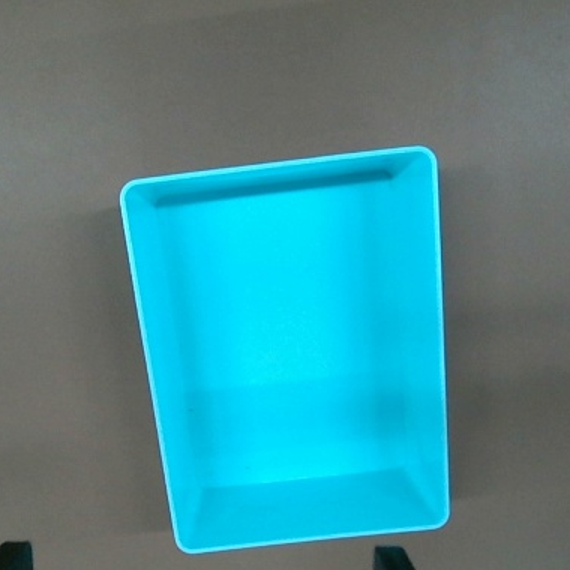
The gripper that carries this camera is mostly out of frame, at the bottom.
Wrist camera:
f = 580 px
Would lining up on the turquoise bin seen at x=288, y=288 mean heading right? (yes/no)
yes
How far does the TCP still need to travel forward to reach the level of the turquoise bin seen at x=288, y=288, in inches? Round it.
15
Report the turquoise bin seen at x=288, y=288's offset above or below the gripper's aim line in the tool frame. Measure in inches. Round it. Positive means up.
3
